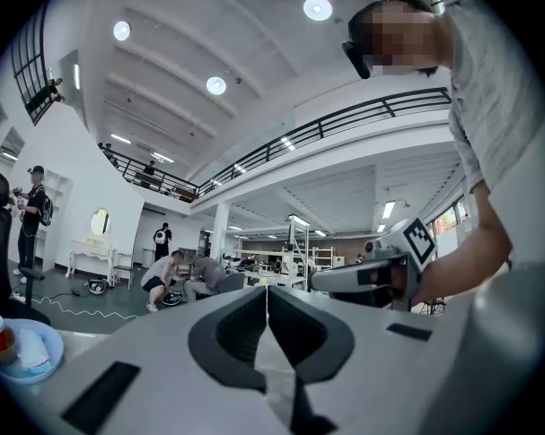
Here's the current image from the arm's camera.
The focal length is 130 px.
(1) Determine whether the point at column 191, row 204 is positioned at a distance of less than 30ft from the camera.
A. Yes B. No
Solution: A. Yes
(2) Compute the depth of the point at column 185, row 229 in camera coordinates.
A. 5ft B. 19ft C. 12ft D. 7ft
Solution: B. 19ft
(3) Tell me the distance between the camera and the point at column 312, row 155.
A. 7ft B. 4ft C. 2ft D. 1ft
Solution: A. 7ft
